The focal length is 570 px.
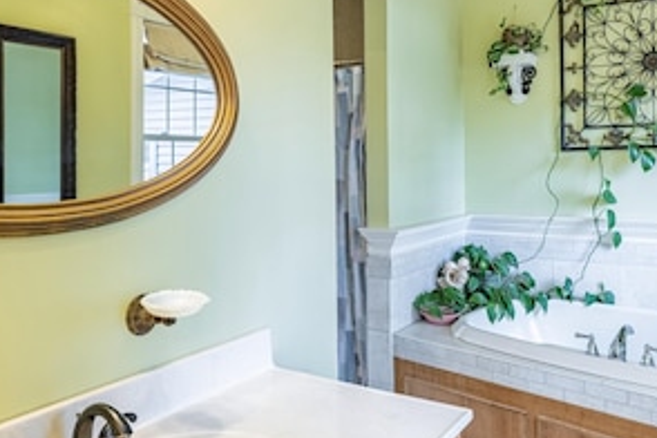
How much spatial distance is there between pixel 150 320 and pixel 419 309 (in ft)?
6.16

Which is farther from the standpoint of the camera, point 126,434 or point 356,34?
point 356,34

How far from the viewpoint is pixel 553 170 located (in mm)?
3155

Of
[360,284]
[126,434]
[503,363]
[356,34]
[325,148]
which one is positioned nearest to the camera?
[126,434]

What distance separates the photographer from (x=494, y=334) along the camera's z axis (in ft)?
8.72

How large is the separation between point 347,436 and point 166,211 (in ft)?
2.08

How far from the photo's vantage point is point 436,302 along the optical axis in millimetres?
2925

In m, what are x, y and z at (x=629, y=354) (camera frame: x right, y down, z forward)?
(1.55, 0.68, 2.89)

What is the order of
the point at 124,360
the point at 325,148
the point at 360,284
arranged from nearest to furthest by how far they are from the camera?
the point at 124,360 → the point at 325,148 → the point at 360,284

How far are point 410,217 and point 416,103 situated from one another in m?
0.60

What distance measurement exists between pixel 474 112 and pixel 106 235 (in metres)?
2.60

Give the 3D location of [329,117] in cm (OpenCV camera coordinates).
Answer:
(1, -33, 179)

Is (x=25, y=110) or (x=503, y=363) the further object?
(x=503, y=363)

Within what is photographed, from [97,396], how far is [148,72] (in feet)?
2.26

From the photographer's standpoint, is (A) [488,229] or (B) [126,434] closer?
(B) [126,434]

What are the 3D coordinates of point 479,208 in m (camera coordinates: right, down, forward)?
(0.92, -0.07, 3.40)

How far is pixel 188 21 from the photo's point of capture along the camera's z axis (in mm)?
1332

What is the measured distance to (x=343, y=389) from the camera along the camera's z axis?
56.9 inches

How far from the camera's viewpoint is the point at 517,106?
3214 mm

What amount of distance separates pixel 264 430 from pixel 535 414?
1621mm

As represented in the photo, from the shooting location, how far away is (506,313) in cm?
287

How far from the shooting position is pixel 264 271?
63.5 inches

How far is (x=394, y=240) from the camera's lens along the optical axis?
2.76 m
